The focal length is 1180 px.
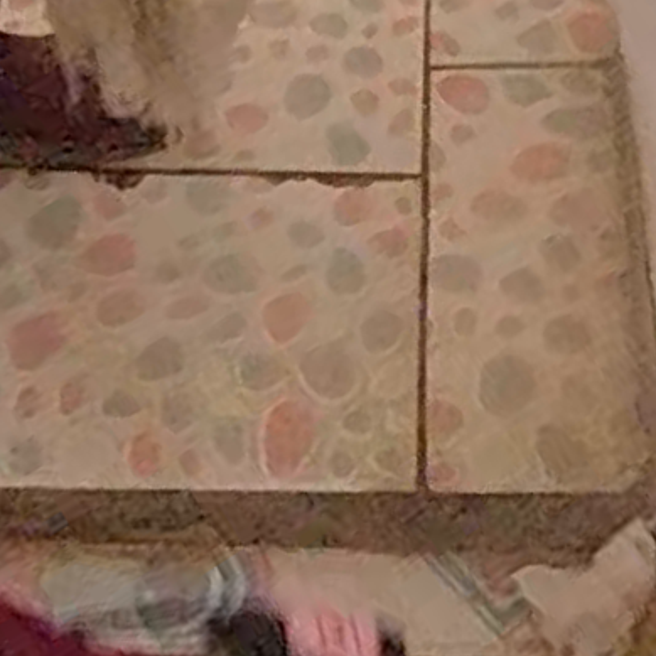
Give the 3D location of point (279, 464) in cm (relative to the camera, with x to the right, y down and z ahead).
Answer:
(-2.5, 7.2, 64.6)

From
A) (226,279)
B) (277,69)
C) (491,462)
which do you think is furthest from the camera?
(277,69)

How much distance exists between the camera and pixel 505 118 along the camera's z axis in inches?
29.49

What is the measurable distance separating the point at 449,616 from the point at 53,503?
8.43 inches

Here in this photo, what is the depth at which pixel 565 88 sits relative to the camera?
757mm

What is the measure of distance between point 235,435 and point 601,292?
22.1cm

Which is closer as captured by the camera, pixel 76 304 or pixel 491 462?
pixel 491 462

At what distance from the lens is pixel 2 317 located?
711mm

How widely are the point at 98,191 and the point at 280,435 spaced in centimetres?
20.2

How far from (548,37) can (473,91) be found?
69 mm

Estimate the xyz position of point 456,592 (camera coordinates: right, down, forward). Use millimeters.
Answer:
(65, 131, 604)

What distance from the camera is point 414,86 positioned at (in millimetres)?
775

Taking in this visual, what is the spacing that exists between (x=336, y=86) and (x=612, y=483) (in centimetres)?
32.1

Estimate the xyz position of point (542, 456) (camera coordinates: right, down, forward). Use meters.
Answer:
(0.114, 0.068, 0.633)

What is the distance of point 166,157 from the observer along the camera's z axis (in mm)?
745

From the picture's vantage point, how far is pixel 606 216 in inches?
27.45

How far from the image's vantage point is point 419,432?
64.8 cm

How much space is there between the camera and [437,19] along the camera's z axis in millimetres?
796

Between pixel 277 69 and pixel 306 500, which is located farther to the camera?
pixel 277 69

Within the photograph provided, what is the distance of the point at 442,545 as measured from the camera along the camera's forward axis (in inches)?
24.24

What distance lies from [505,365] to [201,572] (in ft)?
0.642

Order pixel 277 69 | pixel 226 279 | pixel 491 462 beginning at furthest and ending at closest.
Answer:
pixel 277 69
pixel 226 279
pixel 491 462
